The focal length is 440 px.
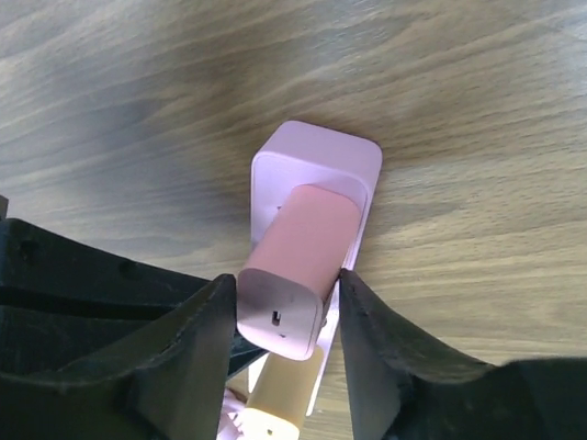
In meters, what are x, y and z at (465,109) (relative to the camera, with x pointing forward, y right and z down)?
(0.139, 0.056, -0.036)

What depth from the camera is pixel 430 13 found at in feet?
0.409

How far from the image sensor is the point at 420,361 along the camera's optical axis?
7.3 centimetres

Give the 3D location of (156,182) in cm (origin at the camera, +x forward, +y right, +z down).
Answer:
(22.2, -7.0, -1.9)

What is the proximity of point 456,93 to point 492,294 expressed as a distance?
0.317ft

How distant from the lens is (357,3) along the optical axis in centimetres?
13.1

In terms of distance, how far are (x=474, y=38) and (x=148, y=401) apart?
125 millimetres

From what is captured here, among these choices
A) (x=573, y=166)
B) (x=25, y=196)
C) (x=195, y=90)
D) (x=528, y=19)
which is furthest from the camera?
(x=25, y=196)

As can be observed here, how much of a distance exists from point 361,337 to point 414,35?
93mm

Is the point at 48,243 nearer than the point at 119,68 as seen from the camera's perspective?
Yes

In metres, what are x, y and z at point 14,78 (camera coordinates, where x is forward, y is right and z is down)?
(0.209, -0.134, -0.068)

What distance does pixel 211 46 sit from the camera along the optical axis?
159 millimetres

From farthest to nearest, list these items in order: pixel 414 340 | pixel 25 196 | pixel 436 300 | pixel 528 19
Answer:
pixel 25 196
pixel 436 300
pixel 528 19
pixel 414 340

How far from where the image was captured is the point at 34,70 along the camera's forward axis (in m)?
0.201

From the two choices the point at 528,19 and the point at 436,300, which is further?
the point at 436,300

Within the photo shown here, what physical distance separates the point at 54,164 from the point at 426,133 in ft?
0.668

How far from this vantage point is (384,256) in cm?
19.8

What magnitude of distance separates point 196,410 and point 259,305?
0.048 metres

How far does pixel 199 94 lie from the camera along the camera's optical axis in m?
0.175

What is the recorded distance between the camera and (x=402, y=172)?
16.5cm

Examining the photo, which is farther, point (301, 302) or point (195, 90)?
point (195, 90)

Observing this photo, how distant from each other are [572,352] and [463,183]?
0.350 feet

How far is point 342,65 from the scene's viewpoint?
145 millimetres
